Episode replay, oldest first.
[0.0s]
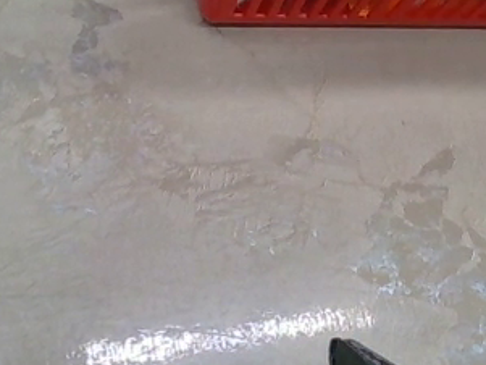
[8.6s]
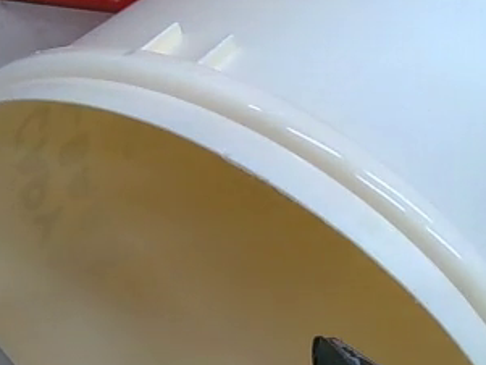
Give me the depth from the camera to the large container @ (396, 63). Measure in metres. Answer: 0.174 m
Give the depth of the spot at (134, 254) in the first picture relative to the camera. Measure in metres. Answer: 0.349 m
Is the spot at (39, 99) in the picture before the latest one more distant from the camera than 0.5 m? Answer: no
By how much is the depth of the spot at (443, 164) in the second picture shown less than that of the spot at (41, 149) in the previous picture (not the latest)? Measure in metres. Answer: 0.196 m
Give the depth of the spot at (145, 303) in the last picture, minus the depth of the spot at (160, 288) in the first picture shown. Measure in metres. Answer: -0.062 m
